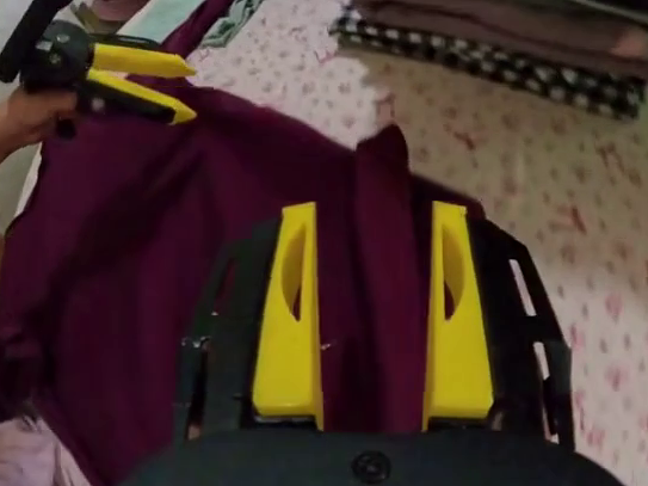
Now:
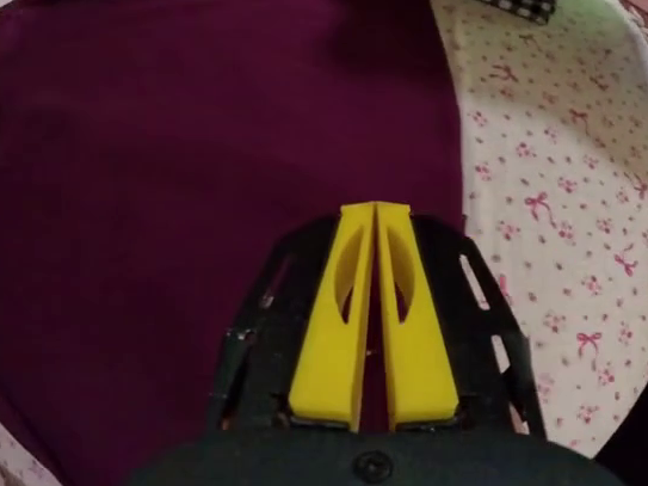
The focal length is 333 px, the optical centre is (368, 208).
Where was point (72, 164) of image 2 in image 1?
[141, 314]
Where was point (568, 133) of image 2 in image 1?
[636, 302]
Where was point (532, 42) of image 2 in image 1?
[613, 157]
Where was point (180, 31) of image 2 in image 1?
[224, 178]
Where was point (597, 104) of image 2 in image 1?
out of view
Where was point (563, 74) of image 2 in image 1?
out of view
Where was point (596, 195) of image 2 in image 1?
out of view
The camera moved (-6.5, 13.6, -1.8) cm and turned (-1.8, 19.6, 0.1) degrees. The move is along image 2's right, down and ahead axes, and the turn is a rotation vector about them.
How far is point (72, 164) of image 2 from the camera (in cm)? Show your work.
Match in image 1: (141, 314)
Lens distortion: too large to triangulate
Depth by eye ≈ 21.1 cm
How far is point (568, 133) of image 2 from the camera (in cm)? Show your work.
Match in image 1: (636, 302)
Lens distortion: too large to triangulate
Depth by eye ≈ 28.3 cm
